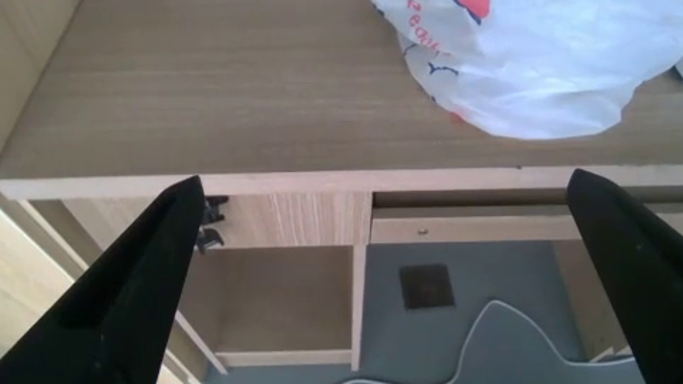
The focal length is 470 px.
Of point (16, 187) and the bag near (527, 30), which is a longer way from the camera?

point (16, 187)

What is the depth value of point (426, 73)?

roughly 400 mm

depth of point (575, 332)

roughly 967 mm

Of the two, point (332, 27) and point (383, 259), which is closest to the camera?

point (332, 27)

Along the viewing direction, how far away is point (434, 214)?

roughly 466 mm

